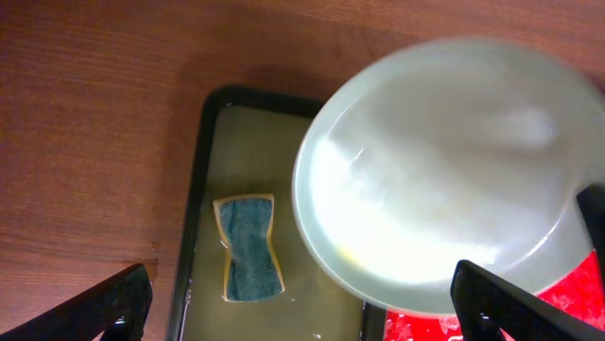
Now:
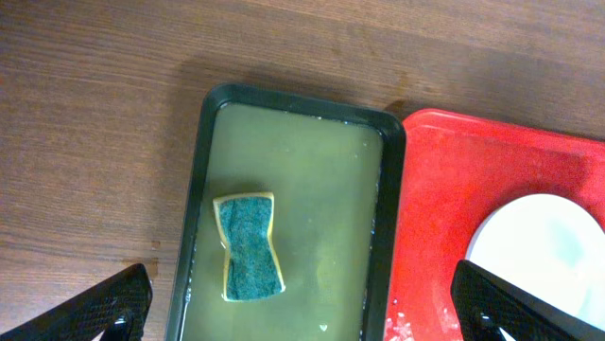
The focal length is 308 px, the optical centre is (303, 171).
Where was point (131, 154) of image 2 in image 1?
[132, 156]
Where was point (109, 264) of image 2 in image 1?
[108, 265]
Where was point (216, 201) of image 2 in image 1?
[216, 202]
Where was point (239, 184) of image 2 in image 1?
[239, 185]
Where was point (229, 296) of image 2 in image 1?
[229, 297]
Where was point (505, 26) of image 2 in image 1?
[504, 28]
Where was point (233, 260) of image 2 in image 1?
[234, 261]
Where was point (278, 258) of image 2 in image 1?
[278, 259]
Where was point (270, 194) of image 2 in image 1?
[271, 196]
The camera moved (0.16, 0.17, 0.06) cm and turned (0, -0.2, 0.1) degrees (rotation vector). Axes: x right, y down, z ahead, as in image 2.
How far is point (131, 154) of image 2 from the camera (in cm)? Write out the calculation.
Match in image 1: (132, 156)
Lens distortion: small
With the camera's turn undone = (132, 156) rotated by (0, 0.2, -0.1) degrees = (133, 156)
Shift in x = 133 − 131 = 2 px, too small to triangulate
Depth by eye ≈ 28.8 cm
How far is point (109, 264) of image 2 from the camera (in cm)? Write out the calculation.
Match in image 1: (108, 265)
Lens distortion: small
With the camera's turn undone = (108, 265) rotated by (0, 0.2, -0.1) degrees = (110, 265)
Shift in x = 110 − 109 = 1 px, too small to triangulate
Depth by eye ≈ 27.8 cm
